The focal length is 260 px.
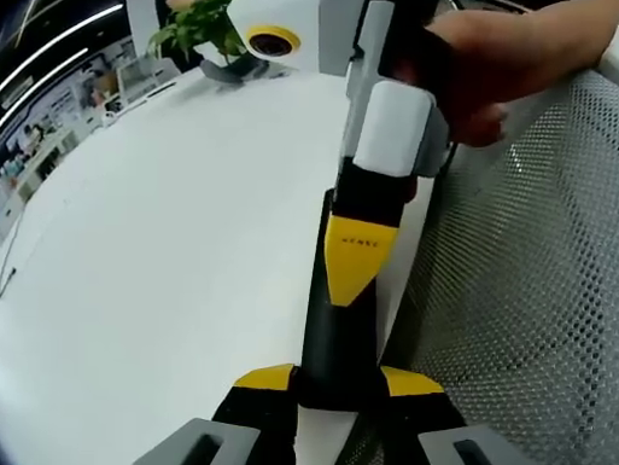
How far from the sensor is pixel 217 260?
18.6cm

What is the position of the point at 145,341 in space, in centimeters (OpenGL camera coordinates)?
(-12.4, -7.7, -14.7)

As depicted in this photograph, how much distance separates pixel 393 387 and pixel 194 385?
0.390ft

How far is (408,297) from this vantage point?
14.7 cm

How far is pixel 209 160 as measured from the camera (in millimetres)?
289

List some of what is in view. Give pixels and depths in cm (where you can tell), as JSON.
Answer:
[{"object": "black remote", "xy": [339, 332], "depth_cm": 11.5}, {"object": "mesh chair", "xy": [570, 291]}, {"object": "white table", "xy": [147, 279], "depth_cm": 18.3}]

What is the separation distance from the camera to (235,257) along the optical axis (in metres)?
0.19

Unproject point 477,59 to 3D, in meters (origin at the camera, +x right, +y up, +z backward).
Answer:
(0.064, 0.071, -0.069)

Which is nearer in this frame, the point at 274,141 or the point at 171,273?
the point at 171,273

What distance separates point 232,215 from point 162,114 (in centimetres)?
48.3

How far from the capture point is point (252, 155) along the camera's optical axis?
0.28m

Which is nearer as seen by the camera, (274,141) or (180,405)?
(180,405)

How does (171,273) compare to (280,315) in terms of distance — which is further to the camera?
(171,273)

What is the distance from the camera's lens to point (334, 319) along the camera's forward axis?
11.9cm

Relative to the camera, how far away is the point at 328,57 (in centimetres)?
11.3

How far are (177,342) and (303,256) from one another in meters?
0.11

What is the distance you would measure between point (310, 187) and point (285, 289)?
0.10 m

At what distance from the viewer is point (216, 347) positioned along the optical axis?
142mm
